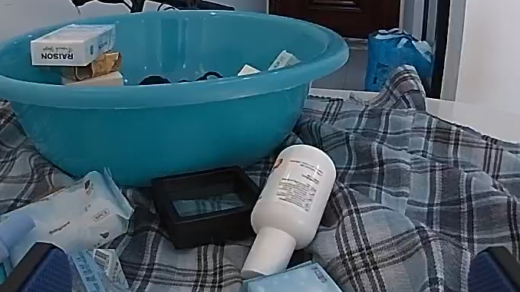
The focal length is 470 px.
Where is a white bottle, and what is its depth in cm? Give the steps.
Pixel: (291, 202)
Edges: (256, 204), (317, 227)
Size in pixels = √((317 - 256)² + (227 - 204)²) = 65 px
True size ≈ 3.7 cm
Depth = focal length × true size / size in pixels = 470 × 3.7 / 65 = 26.8 cm
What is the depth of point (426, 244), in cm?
22.5
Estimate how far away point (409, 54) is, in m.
2.658
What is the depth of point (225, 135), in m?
0.334
